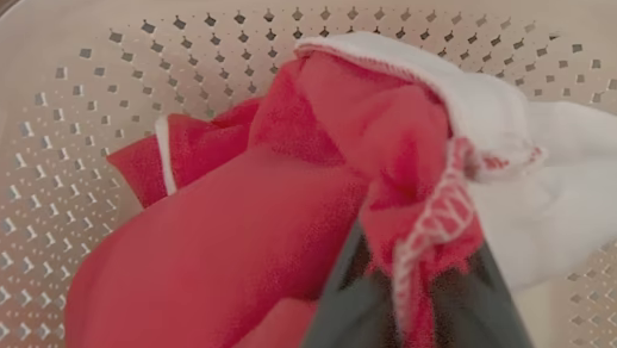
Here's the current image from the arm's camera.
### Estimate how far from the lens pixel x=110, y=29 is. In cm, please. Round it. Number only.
29

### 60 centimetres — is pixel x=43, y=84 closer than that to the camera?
Yes.

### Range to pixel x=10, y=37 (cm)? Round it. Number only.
27

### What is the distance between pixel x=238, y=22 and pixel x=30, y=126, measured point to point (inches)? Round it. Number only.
4

